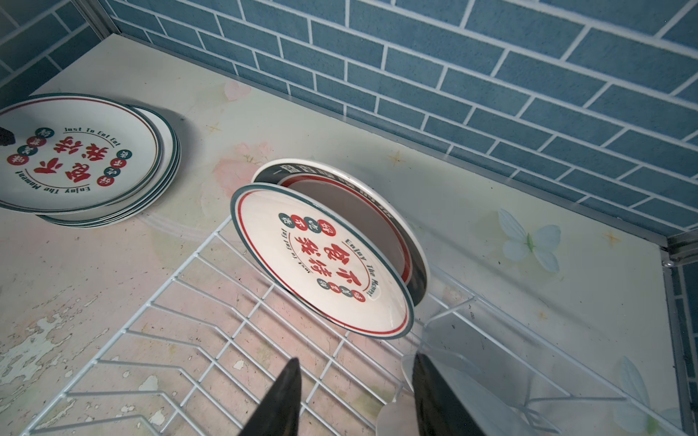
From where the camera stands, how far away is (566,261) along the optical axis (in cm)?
38.8

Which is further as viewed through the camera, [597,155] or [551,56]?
[597,155]

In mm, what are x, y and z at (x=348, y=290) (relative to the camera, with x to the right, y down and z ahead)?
(-7, 64, 269)

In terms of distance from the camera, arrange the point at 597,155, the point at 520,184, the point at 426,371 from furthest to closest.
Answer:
the point at 520,184 > the point at 597,155 > the point at 426,371

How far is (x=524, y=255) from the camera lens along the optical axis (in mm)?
386

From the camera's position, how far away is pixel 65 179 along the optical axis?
1.182ft

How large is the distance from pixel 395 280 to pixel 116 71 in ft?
2.175

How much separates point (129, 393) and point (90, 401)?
0.150 feet

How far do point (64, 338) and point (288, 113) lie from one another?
43.7 centimetres

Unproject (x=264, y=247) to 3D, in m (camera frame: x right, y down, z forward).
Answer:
(-0.103, 0.020, 0.279)

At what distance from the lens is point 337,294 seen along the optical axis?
0.929 feet

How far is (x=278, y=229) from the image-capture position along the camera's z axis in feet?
0.826

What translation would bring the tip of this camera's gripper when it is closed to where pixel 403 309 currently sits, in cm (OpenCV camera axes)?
(4.3, 1.6, 12.0)

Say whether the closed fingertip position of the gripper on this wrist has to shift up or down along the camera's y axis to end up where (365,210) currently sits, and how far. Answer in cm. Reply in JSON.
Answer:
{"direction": "up", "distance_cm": 6.4}

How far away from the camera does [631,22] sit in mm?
254

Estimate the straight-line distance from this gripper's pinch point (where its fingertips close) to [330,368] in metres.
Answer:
0.245

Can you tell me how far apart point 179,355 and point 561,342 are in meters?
0.507

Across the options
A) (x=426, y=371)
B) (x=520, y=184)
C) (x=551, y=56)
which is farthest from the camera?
(x=520, y=184)

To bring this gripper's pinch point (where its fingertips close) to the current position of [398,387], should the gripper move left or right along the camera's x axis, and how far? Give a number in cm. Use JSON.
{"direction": "right", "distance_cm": 5.4}

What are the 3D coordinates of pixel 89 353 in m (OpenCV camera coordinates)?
(-0.326, 0.143, 0.300)

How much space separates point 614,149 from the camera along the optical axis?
1.173 feet

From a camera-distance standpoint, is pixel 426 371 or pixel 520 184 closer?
pixel 426 371

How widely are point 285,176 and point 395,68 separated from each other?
288 mm

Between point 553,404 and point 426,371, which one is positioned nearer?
point 426,371

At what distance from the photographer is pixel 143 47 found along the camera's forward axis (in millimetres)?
510

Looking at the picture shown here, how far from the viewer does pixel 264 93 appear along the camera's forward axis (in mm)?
482

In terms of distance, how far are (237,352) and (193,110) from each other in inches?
16.14
